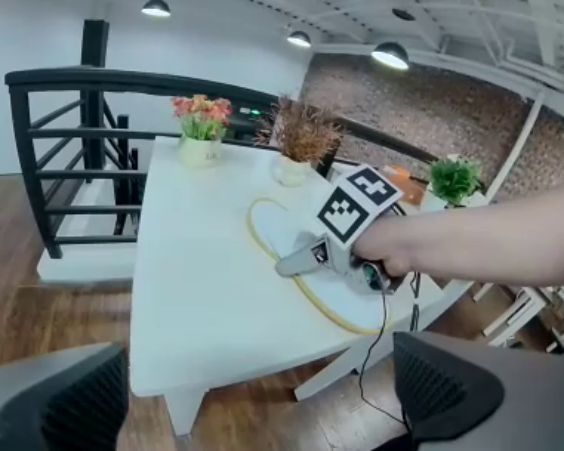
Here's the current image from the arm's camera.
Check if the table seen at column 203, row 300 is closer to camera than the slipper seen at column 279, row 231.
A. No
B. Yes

B

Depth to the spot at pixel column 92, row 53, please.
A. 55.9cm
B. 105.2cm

B

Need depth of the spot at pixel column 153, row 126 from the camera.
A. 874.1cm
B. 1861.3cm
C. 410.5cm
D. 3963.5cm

C

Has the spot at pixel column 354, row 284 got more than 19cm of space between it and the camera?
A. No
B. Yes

B

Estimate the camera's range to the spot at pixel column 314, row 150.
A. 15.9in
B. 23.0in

B

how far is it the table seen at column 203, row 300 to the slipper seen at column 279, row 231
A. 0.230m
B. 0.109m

A

